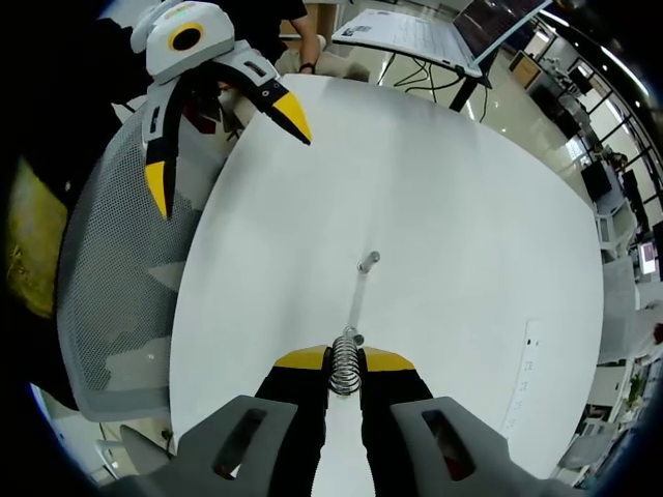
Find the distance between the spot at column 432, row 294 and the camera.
0.276 meters.
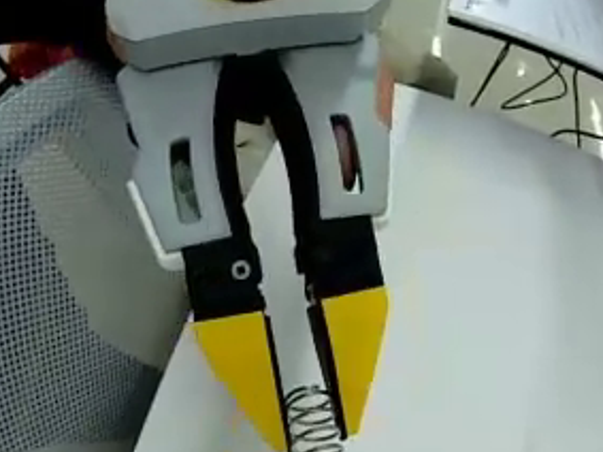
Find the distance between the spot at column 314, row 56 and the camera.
0.135 meters.
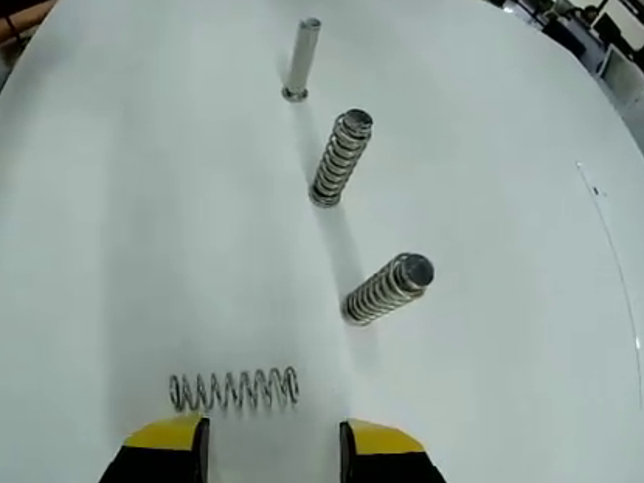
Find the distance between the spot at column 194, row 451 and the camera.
0.072 meters.
